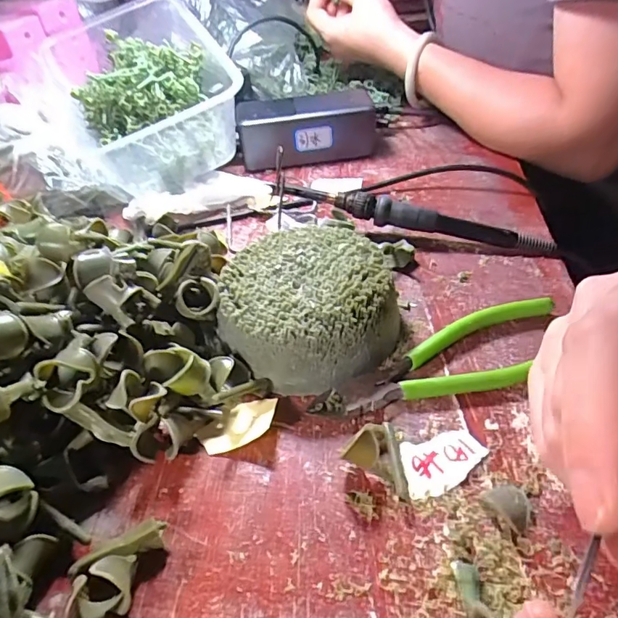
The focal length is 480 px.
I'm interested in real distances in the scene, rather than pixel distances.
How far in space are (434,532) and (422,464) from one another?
0.103 ft

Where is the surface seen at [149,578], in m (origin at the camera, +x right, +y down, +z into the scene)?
(-0.067, 0.114, 0.202)

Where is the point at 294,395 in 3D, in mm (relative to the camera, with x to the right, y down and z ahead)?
(-8, 48, 267)

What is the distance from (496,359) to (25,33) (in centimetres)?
57.0

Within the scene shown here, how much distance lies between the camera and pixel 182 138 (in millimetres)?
400

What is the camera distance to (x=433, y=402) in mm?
257

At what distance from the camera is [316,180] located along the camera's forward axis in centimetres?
44.7

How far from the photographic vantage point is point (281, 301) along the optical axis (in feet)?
0.860

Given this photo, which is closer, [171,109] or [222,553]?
[222,553]

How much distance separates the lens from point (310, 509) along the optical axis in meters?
0.220

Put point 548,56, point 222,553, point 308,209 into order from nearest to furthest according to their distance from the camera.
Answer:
point 222,553
point 308,209
point 548,56

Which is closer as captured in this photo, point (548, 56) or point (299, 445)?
point (299, 445)

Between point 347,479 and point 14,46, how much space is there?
1.810 feet

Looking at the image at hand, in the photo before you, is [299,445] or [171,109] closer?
[299,445]

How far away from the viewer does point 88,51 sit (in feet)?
1.870

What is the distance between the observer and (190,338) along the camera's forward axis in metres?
0.285

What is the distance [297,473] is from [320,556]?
41 mm

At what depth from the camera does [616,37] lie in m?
0.347

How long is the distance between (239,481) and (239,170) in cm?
33.7

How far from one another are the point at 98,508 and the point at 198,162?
296 mm

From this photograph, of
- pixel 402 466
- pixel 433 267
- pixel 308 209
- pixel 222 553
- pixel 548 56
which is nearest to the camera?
pixel 222 553

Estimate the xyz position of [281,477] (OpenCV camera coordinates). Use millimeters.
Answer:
(-13, 82, 233)

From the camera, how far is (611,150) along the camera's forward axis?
0.403m
